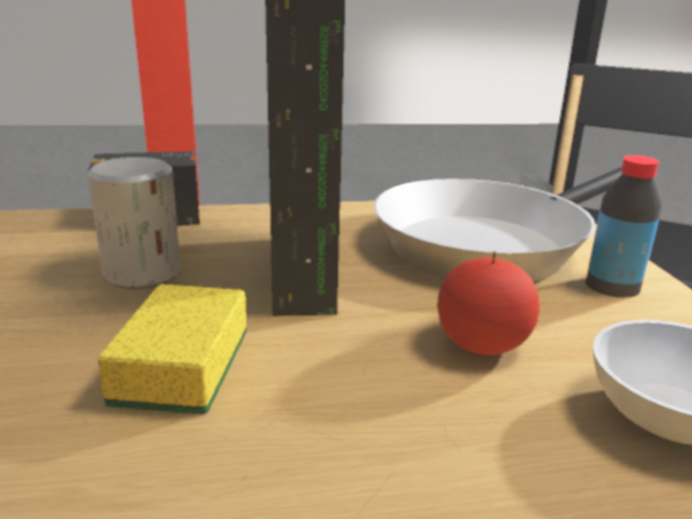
Query: distance from camera to the bottle @ 625,230?
Result: About 0.579 m from the camera.
Query: Could you work out the distance between the bowl @ 687,382 and the can @ 135,221?
Result: The distance is about 0.473 m.
Query: quick check: the spot at 179,187 or the can @ 135,221 closer to cam?
Result: The can @ 135,221, by the look of it.
